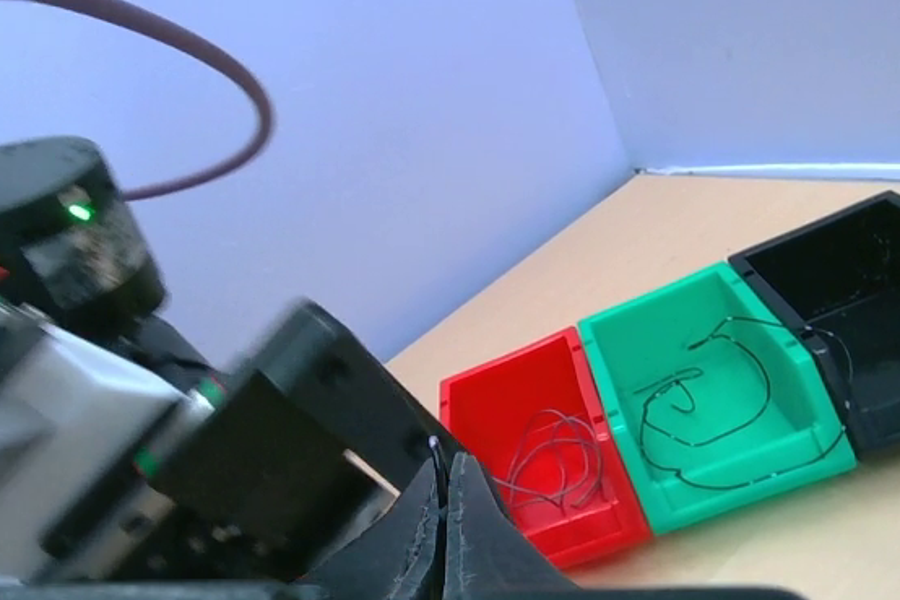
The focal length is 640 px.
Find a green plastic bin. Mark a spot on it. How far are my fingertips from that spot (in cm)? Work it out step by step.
Where the fingertips would meet: at (451, 471), depth ~ 14.9 cm
Green plastic bin: at (725, 423), depth ~ 45.3 cm
Ahead = object depth - fingertip depth = 45.3 - 14.9 = 30.4 cm
Right of the fingertips ~ 18.3 cm
Down from the fingertips ~ 0.6 cm
Straight-line distance = sqrt(ahead**2 + right**2 + down**2) = sqrt(30.4**2 + 18.3**2 + 0.6**2) = 35.5 cm
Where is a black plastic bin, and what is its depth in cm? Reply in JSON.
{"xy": [881, 285], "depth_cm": 46.6}
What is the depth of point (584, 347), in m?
0.466
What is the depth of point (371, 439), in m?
0.172
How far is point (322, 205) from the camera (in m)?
0.755
